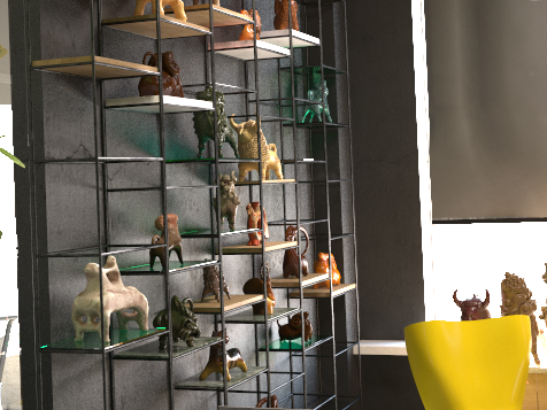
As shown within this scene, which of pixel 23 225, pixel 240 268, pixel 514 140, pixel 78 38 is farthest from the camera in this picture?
pixel 514 140

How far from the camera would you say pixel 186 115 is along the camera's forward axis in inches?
190

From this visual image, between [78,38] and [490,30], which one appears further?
[490,30]

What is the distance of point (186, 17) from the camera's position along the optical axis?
4696mm

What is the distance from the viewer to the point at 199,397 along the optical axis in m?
4.86

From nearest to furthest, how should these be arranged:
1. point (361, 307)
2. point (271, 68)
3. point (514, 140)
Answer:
point (271, 68) → point (514, 140) → point (361, 307)

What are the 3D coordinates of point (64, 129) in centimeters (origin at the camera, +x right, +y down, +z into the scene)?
(-79, -29, 386)

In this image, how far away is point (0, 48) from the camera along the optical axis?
0.99 meters

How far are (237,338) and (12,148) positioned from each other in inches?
79.0

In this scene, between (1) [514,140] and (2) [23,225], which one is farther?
(1) [514,140]

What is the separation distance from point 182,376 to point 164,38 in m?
1.54

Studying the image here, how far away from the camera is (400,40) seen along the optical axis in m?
6.51

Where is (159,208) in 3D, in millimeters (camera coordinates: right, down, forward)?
(-507, 14, 4538)

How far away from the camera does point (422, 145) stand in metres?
6.60

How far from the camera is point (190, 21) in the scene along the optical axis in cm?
480

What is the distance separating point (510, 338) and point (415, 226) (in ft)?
5.02

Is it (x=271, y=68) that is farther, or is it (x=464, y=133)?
(x=464, y=133)

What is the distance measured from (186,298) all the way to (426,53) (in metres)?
2.79

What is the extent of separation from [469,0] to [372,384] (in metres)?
2.55

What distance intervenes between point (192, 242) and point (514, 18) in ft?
8.80

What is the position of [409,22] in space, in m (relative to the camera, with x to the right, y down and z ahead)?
(0.88, -1.18, 6.48)

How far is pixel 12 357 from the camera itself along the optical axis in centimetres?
364

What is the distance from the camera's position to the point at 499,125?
20.6ft
